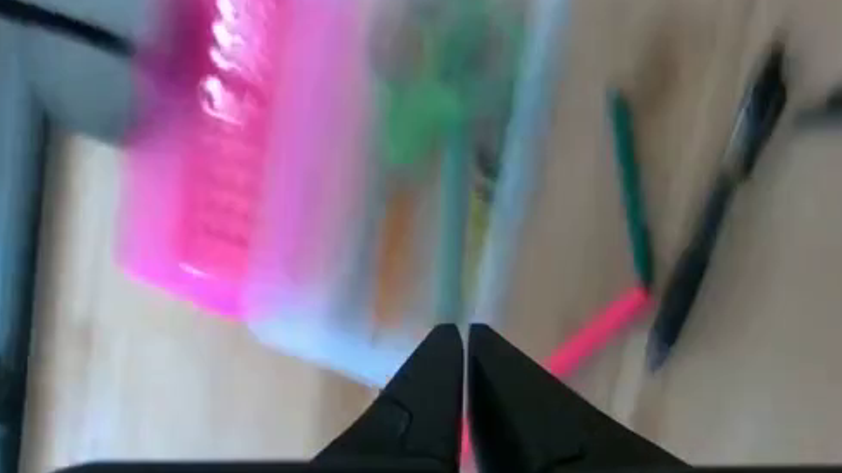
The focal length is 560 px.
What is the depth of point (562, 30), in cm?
26.3
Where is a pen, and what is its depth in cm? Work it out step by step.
Location: (767, 95)
Edge pixels: (647, 355), (785, 57)
Apparent size = sqrt((785 - 647)^2 + (355 - 57)^2) = 328 px
Physical size: about 13.2 cm
Depth = focal length * physical size / apparent size = 560 * 13.2 / 328 = 22.5 cm
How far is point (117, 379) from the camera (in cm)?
44.5
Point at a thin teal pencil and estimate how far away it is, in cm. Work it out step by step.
Location: (622, 117)
Edge pixels: (616, 89), (649, 288)
Apparent size = sqrt((649 - 616)^2 + (288 - 89)^2) = 202 px
Physical size: about 9.0 cm
Depth = focal length * physical size / apparent size = 560 * 9.0 / 202 = 25.0 cm
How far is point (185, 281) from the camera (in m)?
0.38
